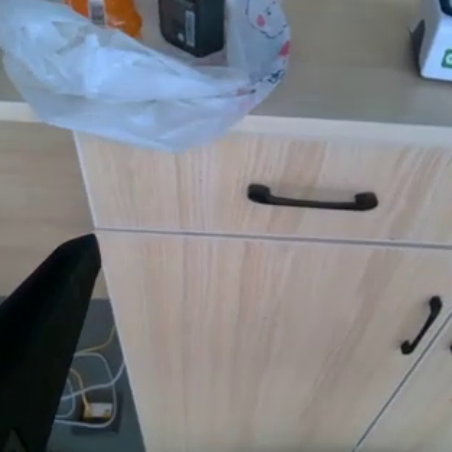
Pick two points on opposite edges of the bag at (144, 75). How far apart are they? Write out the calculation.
Real span ~ 21.4 cm
Edge pixels: (9, 75), (283, 75)
Span in pixels = 283 - 9 = 274 px
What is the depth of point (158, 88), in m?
0.33
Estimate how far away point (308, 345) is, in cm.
67.7
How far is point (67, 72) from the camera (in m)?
0.31
